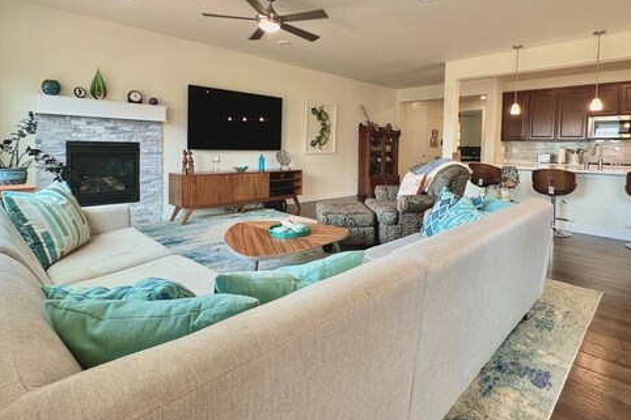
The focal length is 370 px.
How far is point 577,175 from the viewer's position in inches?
184

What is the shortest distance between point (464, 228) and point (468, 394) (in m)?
0.80

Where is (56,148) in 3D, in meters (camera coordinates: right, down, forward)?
(-3.00, -0.73, 4.51)

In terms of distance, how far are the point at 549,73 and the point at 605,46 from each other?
162 cm

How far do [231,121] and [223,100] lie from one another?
34 cm

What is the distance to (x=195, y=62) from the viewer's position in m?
5.45

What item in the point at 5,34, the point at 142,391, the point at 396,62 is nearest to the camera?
the point at 142,391

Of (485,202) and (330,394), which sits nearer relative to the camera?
(330,394)

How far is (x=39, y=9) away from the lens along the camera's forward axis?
4252 mm

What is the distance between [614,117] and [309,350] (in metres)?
6.62

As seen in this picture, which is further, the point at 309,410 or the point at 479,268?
the point at 479,268

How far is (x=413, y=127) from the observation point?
362 inches

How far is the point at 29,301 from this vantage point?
87 cm

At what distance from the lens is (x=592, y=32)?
13.2 feet

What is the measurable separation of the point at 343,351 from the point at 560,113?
6.55 meters

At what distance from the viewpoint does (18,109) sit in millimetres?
4281

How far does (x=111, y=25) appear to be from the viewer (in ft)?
15.4

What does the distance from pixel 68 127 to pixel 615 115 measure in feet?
24.8

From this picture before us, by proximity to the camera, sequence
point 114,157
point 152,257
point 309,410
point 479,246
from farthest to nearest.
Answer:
point 114,157 > point 152,257 > point 479,246 > point 309,410

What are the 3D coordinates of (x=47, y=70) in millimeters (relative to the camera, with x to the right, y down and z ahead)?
(-3048, -1620, 4386)

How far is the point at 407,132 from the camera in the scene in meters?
9.09

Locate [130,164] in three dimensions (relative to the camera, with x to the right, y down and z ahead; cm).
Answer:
(-244, -63, 508)

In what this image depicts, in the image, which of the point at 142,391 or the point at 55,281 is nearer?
the point at 142,391
